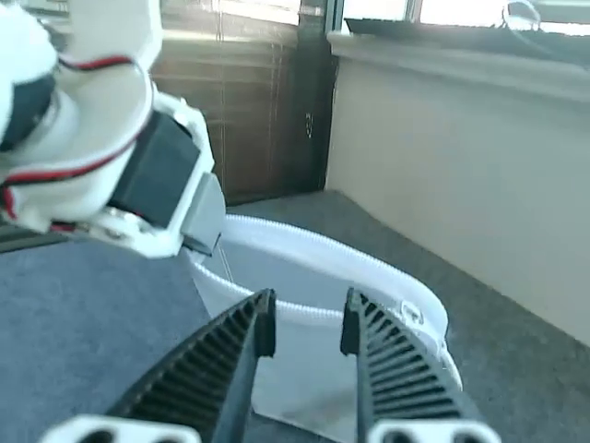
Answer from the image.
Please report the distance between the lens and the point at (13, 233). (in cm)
approximately 53.9 cm
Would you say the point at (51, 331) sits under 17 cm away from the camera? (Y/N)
N
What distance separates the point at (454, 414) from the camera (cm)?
approximately 7.9 cm
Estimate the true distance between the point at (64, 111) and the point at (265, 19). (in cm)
approximately 57.9 cm
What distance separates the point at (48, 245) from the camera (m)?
approximately 0.523 m
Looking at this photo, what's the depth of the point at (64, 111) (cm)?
approximately 11.4 cm
